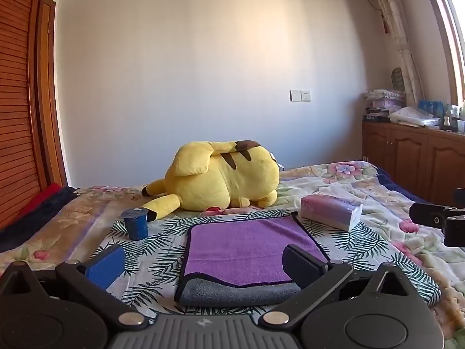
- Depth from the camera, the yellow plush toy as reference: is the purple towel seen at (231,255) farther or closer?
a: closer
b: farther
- a
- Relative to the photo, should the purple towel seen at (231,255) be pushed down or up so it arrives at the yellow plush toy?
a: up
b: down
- a
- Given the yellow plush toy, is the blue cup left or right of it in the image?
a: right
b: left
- b
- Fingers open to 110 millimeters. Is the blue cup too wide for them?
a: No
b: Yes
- a
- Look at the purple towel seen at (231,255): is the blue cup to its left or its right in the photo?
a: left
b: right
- a
